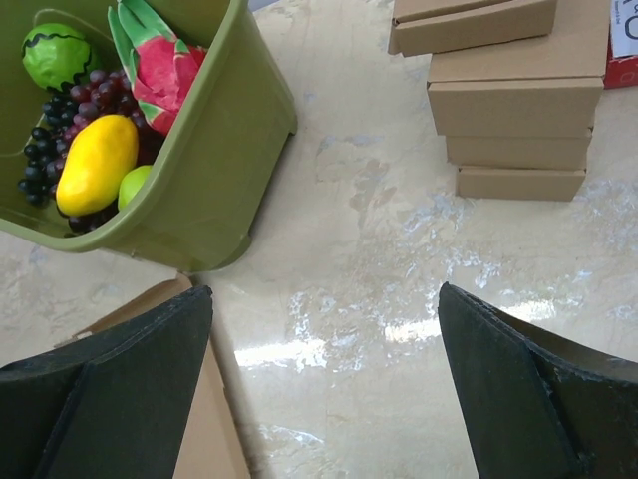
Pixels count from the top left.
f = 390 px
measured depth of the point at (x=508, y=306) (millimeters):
321
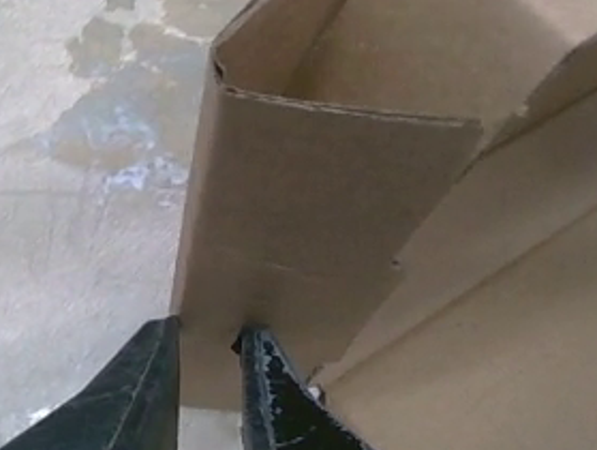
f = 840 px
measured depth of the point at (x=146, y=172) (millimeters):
215
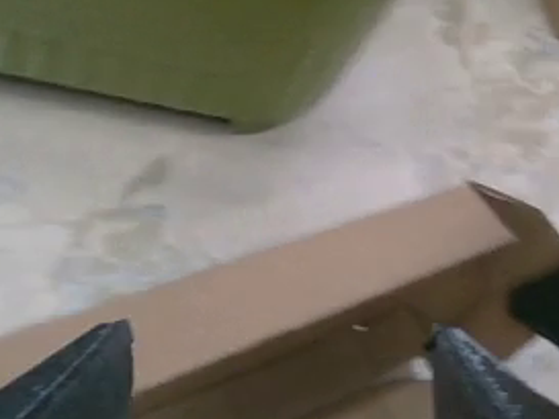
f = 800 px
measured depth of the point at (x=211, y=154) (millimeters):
430
